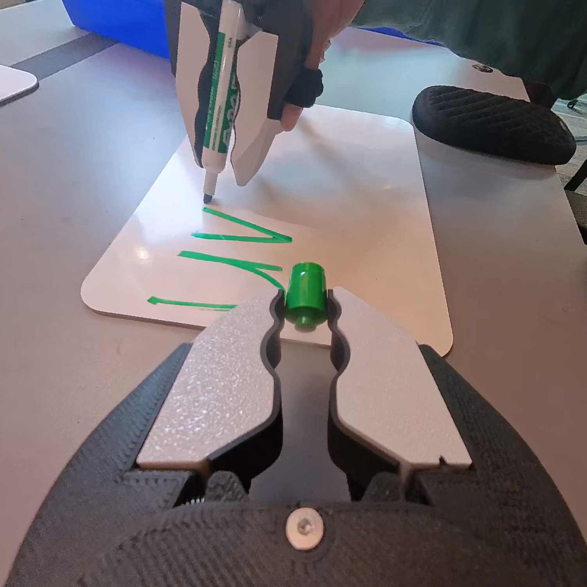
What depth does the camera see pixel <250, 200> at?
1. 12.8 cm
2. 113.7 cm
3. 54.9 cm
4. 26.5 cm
4.
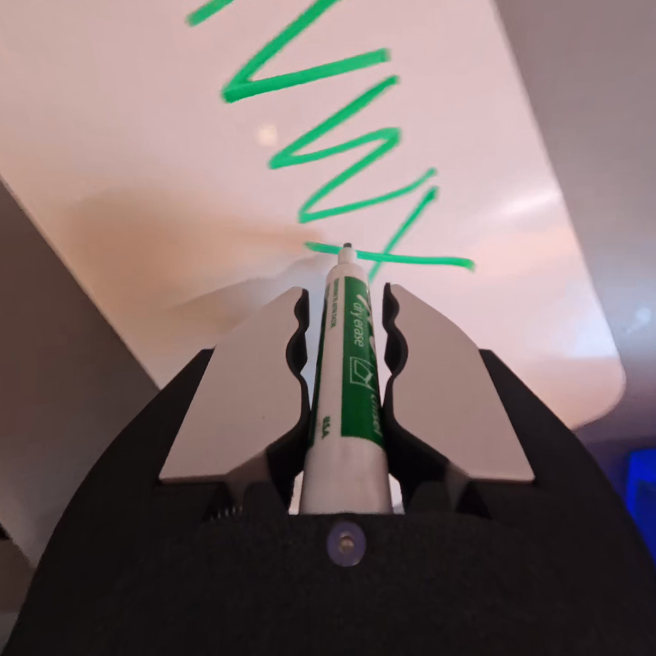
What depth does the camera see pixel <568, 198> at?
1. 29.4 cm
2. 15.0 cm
2.
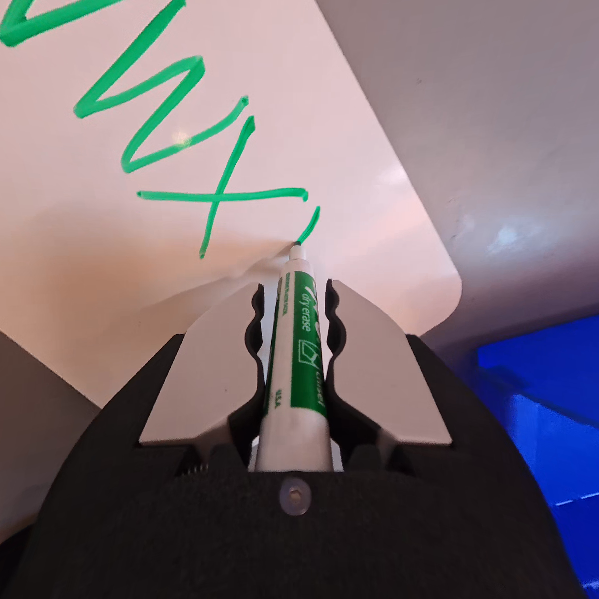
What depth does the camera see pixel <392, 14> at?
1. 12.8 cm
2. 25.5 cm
1.
